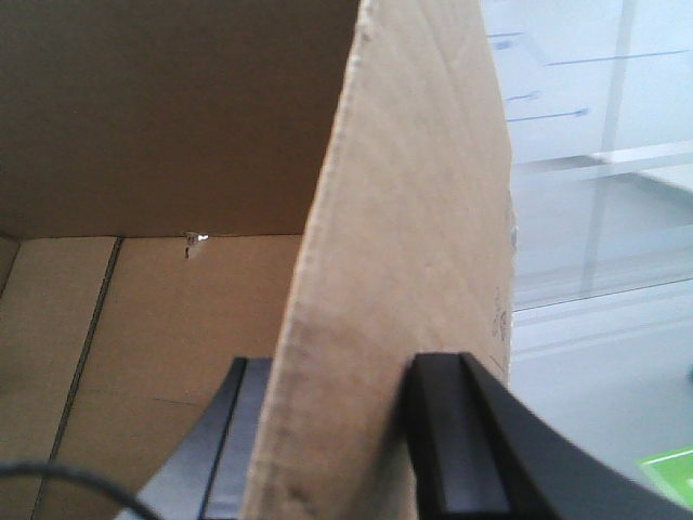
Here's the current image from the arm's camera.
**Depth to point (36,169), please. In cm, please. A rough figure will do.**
35 centimetres from the camera.

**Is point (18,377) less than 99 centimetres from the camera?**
yes

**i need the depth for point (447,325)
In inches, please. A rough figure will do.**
Estimated at 5 inches.

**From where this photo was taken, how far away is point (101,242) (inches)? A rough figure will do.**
Looks like 17 inches.

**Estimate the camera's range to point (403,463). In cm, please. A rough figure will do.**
That's 11 centimetres.

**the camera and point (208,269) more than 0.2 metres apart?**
yes

